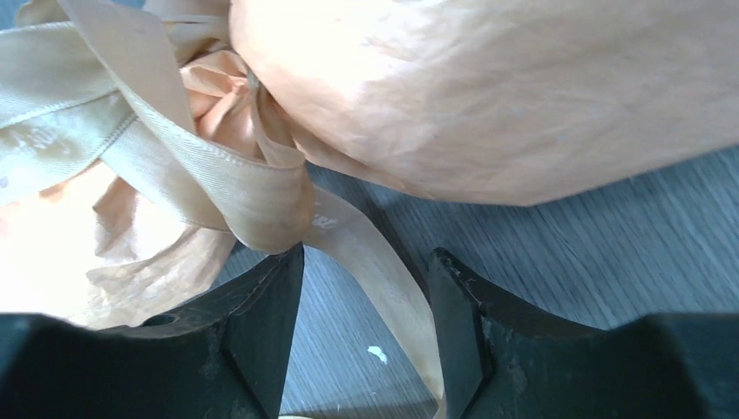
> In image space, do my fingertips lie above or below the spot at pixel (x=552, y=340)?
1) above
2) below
1
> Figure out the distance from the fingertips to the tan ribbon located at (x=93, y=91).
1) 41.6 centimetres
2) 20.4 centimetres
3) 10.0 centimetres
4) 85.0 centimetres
3
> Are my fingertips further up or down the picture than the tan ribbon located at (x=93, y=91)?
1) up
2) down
2
